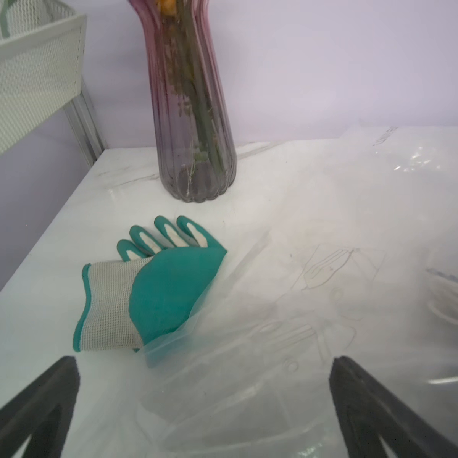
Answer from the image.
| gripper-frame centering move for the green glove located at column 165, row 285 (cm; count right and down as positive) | (-4.0, 5.9) |
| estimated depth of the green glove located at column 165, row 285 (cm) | 22.7 |
